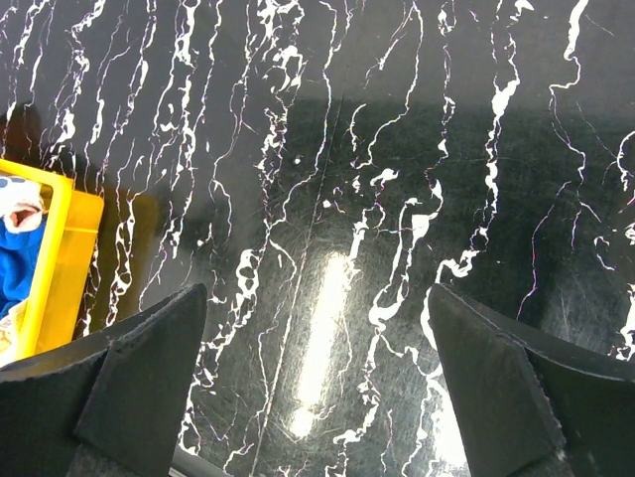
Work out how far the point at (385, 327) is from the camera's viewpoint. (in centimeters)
30.3 cm
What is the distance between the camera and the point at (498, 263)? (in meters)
0.275 m
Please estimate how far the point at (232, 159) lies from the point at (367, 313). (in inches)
7.6 in
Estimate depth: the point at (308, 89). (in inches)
13.6 in
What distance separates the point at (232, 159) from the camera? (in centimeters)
37.1 cm
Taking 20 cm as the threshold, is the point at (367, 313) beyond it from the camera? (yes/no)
yes
